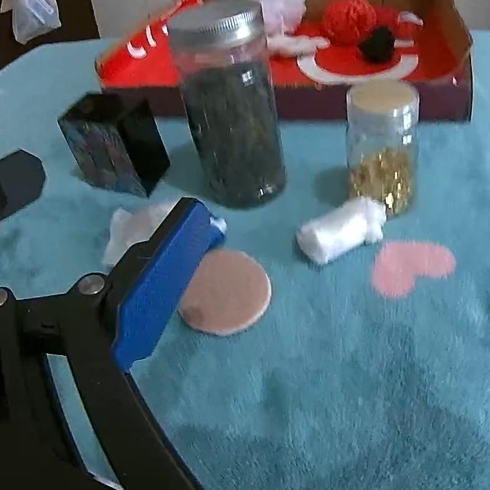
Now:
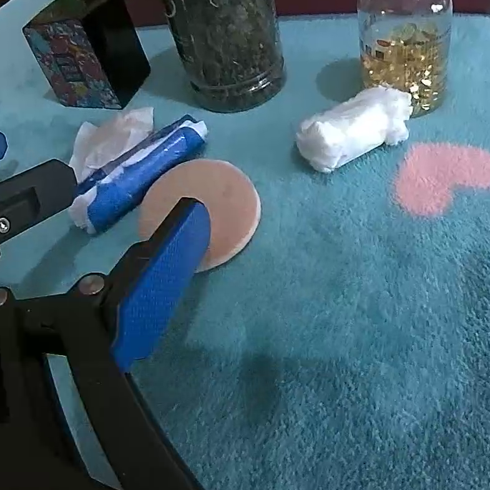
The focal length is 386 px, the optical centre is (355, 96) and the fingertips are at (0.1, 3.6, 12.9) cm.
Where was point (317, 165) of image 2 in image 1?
[313, 259]
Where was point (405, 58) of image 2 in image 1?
[382, 172]
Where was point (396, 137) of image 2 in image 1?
[373, 237]
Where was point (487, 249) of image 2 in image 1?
[437, 321]
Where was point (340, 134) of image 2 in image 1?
[331, 237]
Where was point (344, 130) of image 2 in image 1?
[334, 234]
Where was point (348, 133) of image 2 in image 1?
[337, 236]
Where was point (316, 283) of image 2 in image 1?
[311, 344]
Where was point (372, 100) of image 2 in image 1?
[356, 210]
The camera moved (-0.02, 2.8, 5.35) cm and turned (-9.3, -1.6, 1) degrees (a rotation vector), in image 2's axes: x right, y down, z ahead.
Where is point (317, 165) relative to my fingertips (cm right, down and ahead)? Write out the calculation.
Same point in image 1: (313, 259)
Lens distortion: too large to triangulate
Estimated depth ~ 15.5 cm
Right of the camera = (x - centre x) * depth / focal length = (317 - 355) * 15.5 / 386 = -1.5 cm
Down from the camera = (y - centre y) * depth / focal length = (165 - 96) * 15.5 / 386 = 2.8 cm
Offset = (right, down, depth) - fingertips = (-1.5, 2.8, 15.5) - (0.1, 3.6, 12.9) = (-1.6, -0.8, 2.6) cm
Between the fingers? no
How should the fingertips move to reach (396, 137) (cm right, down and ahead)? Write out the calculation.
Same point in image 1: (373, 237)
Lens distortion: too large to triangulate
Estimated depth ~ 16.7 cm
Right of the camera = (x - centre x) * depth / focal length = (396 - 355) * 16.7 / 386 = 1.8 cm
Down from the camera = (y - centre y) * depth / focal length = (137 - 96) * 16.7 / 386 = 1.8 cm
Offset = (right, down, depth) - fingertips = (1.8, 1.8, 16.7) - (0.1, 3.6, 12.9) = (1.7, -1.8, 3.8) cm
Between the fingers? no
